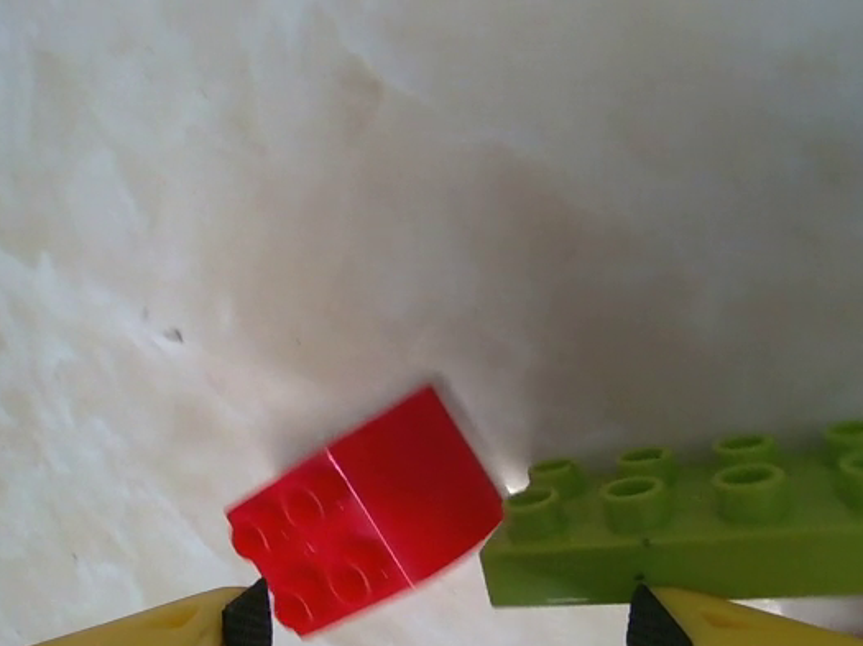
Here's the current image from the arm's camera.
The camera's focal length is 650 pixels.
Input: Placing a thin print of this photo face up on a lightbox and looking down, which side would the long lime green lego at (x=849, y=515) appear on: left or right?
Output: Right
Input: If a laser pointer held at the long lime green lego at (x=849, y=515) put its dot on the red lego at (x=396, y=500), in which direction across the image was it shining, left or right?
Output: Left
